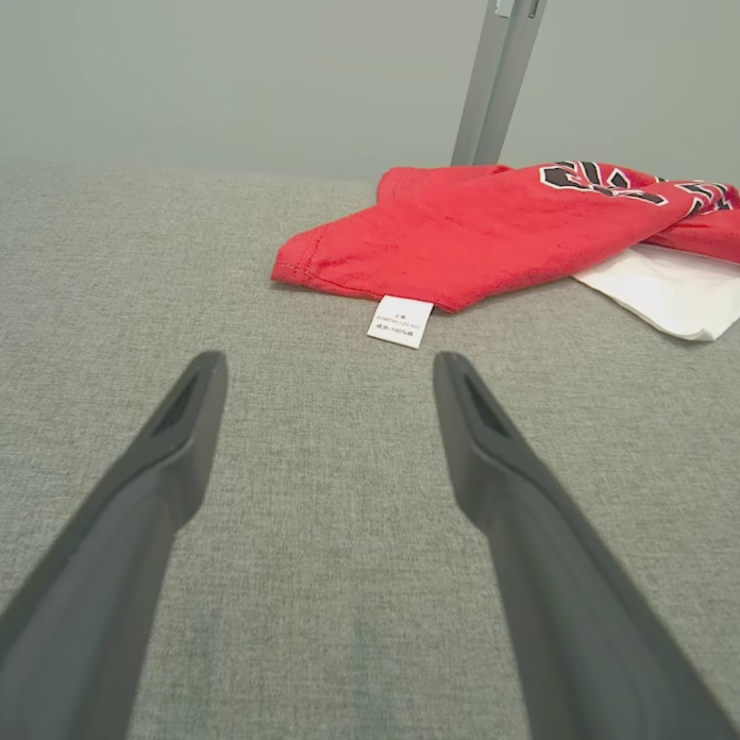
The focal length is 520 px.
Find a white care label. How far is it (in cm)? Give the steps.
Location: (401, 313)
Edges: (375, 312), (424, 326)
Size in the image = √((424 − 375)² + (326 − 312)²) = 51 px
Actual size ≈ 2.5 cm
Depth = focal length × actual size ÷ size in the image = 520 × 2.5 ÷ 51 = 25.5 cm
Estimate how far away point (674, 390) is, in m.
0.241
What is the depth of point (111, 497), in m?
0.072
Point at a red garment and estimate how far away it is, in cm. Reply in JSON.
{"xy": [476, 231], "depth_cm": 31.7}
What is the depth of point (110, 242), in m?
0.308
